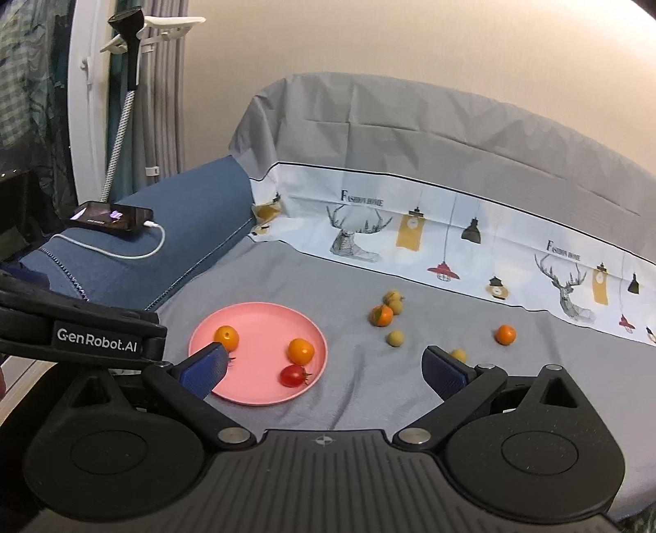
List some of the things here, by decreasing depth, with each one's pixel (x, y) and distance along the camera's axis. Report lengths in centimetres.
- small green-brown fruit: [391, 295]; 57.4 cm
- blue sofa armrest: [203, 211]; 56.7 cm
- orange fruit: [381, 315]; 51.8 cm
- orange fruit: [506, 334]; 49.5 cm
- small green-brown fruit: [395, 338]; 48.2 cm
- pink plate: [265, 330]; 47.4 cm
- orange fruit: [300, 351]; 42.2 cm
- orange fruit: [226, 335]; 41.7 cm
- black smartphone: [118, 219]; 39.5 cm
- red cherry tomato: [294, 375]; 38.9 cm

